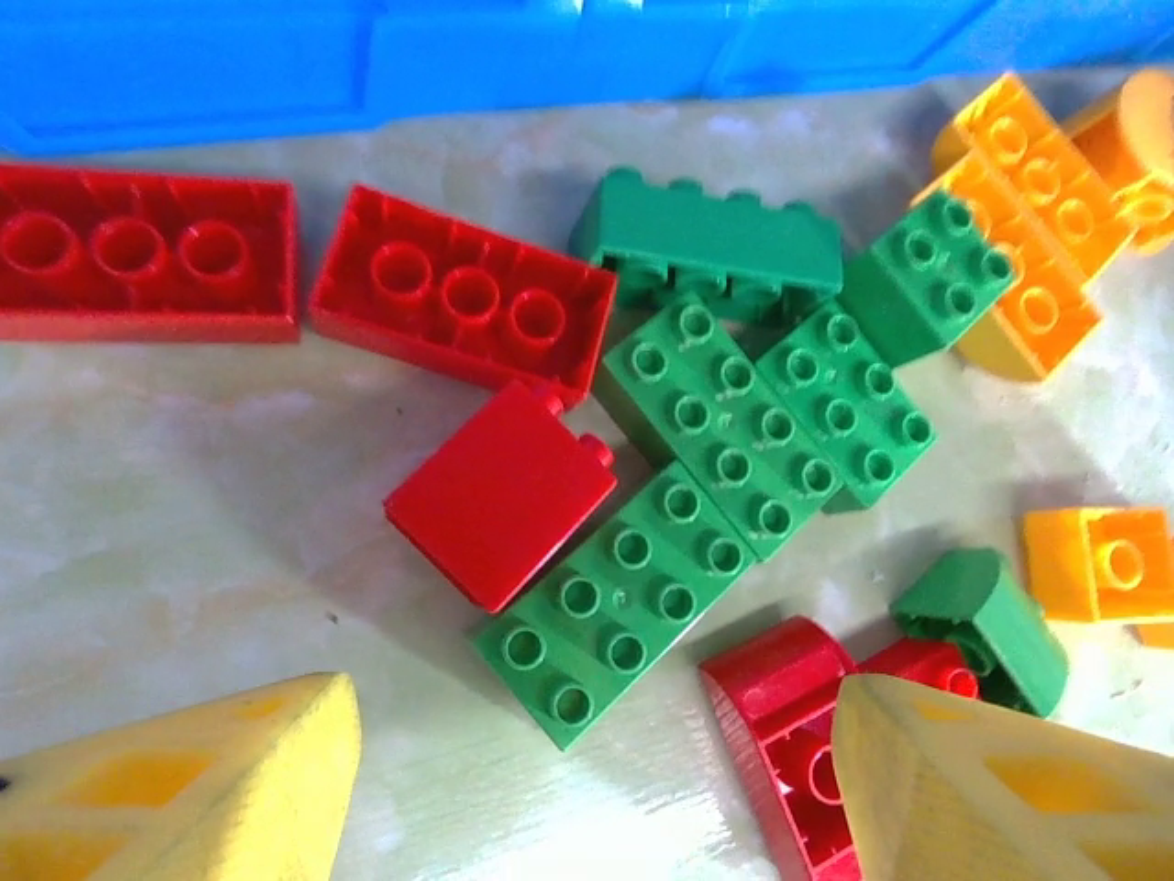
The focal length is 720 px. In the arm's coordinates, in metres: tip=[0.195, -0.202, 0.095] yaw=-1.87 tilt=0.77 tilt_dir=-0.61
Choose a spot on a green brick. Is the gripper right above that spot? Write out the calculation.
Green brick: pixel (615, 608)
Where the gripper would land: (514, 639)
Gap right in the picture ≈ 0.023 m
Gap up in the picture ≈ 0.007 m
Picture right, in the arm's axes = (cos(yaw), sin(yaw)) = (cos(-1.87), sin(-1.87)) = (-0.295, -0.956)
Picture up, in the arm's axes = (-sin(yaw), cos(yaw)) = (0.956, -0.295)
Move = gap right · picture right + gap up · picture up = 0.023 · (-0.295, -0.956) + 0.007 · (0.956, -0.295) = (0.000, -0.024) m
Target = tip + move = (0.195, -0.202) + (0.000, -0.024) = (0.195, -0.226) m
Length of the move = √(0.000² + (-0.024)²) = 0.024 m
Lined up (within 0.02 m)? 0.024 ≥ 0.02, so no
